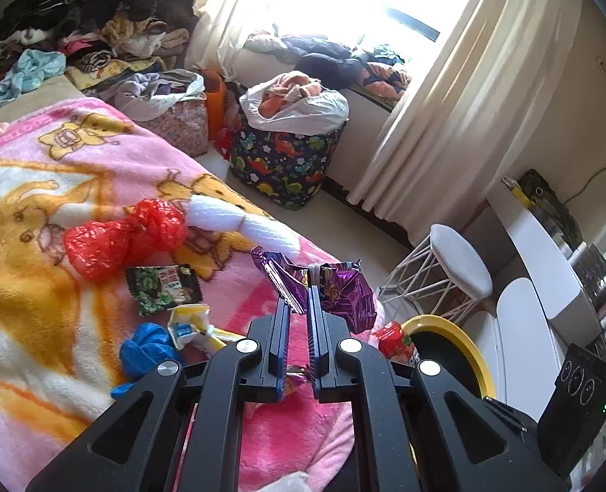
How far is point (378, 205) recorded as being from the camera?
1.384 meters

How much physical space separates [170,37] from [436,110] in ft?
5.224

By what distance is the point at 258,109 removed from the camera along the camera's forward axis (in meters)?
0.989

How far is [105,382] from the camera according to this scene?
147mm

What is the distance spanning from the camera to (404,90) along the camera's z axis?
1.107 meters

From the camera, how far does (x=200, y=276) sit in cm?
28.1

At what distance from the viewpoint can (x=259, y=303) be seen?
29.3 cm

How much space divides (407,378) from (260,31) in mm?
1926

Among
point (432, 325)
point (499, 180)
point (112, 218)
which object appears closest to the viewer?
point (112, 218)

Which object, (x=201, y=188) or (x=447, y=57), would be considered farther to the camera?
(x=447, y=57)

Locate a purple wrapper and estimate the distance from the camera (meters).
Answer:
[345, 293], 0.139 meters

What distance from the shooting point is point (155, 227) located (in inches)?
9.57

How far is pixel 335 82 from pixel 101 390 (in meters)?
1.479

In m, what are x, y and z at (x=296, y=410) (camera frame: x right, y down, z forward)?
(-0.005, 0.168, 0.219)

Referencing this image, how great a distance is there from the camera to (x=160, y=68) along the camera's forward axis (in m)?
1.121

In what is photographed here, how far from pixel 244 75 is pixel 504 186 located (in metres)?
1.714

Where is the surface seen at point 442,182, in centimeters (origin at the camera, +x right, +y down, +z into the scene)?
(75.2, -33.7, 119.1)

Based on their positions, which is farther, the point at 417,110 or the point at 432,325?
the point at 417,110
